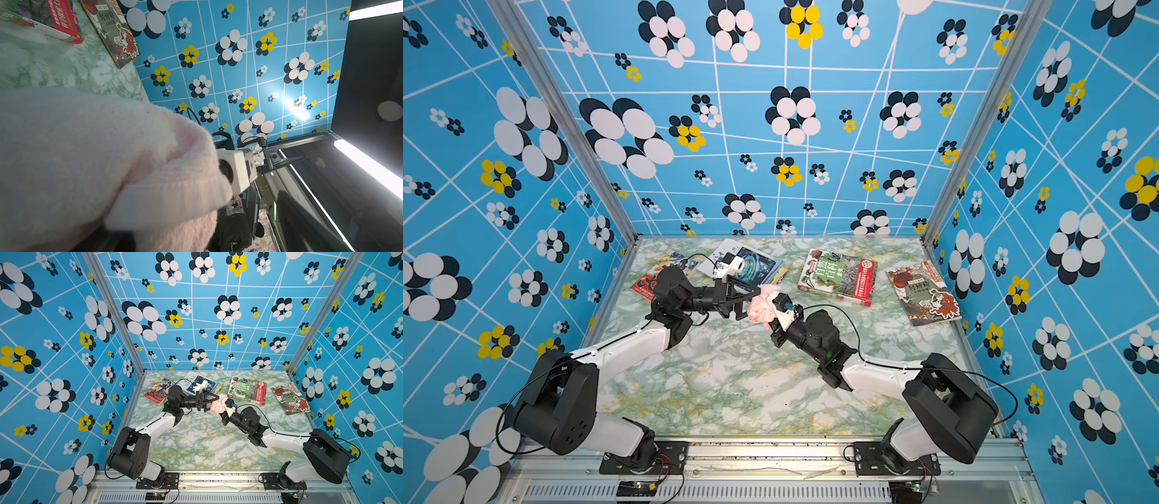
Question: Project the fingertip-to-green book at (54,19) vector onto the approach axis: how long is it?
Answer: about 26.1cm

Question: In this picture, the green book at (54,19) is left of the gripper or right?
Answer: left

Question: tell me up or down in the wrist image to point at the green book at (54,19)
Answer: up

